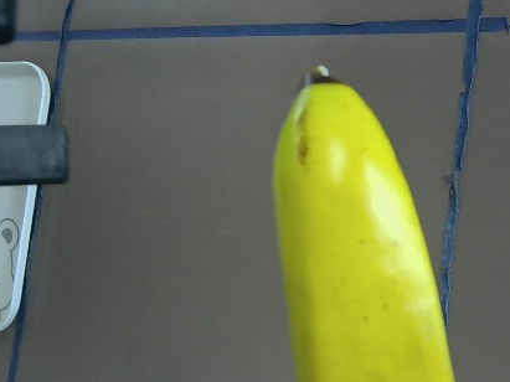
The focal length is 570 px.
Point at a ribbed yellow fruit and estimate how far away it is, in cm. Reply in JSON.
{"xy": [375, 376], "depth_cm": 12.1}
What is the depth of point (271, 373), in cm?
43.8
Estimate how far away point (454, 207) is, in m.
0.40
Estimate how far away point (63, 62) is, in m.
0.56
